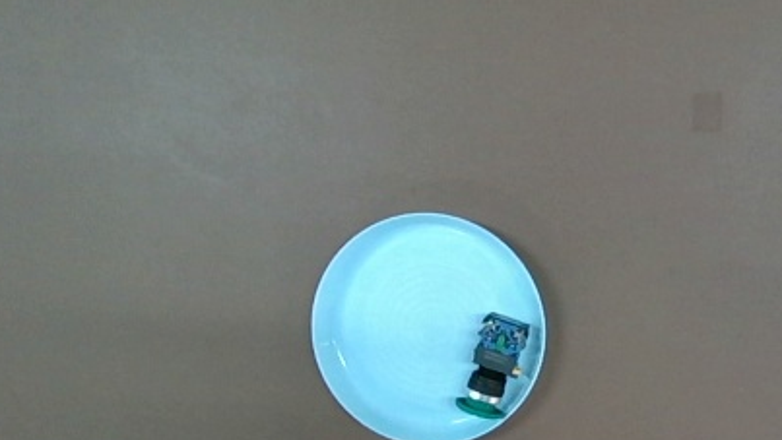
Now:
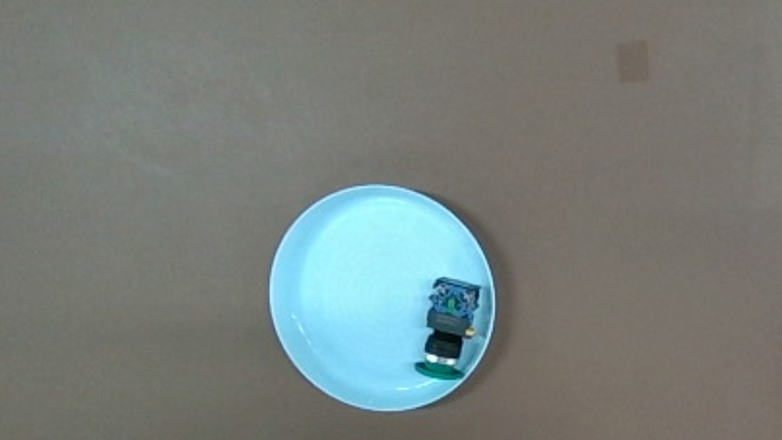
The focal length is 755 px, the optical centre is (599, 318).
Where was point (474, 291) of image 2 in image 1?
[524, 330]
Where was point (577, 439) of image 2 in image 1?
out of view
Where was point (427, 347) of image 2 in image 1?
[471, 383]
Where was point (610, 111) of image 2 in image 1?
[678, 159]
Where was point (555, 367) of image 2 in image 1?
[599, 413]
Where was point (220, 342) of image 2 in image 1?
[253, 359]
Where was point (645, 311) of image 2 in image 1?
[696, 363]
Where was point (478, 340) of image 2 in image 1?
[523, 380]
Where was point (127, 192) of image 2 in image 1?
[173, 198]
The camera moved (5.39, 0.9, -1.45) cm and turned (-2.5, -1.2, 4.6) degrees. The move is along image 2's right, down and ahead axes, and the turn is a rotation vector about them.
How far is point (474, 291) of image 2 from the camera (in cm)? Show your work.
In image 1: (524, 330)
Lens distortion: small
Without the rotation = (524, 330) rotated by (2.5, 1.2, -4.6) degrees = (540, 302)
Parallax in x = 540 - 474 = 66 px
Pixels from centre = 540 - 599 = -59 px
Depth = (focal length · move right - pixels from centre · move ahead) / parallax = (755 · 5.39 - (-59) · (-1.45)) / 66 = (4069.45 - 85.55) / 66 = 3983.9 / 66 = 60.4 cm
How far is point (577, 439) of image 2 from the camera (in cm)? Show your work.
In image 1: out of view, so can't triangulate
Estimated depth ≈ 63.5 cm
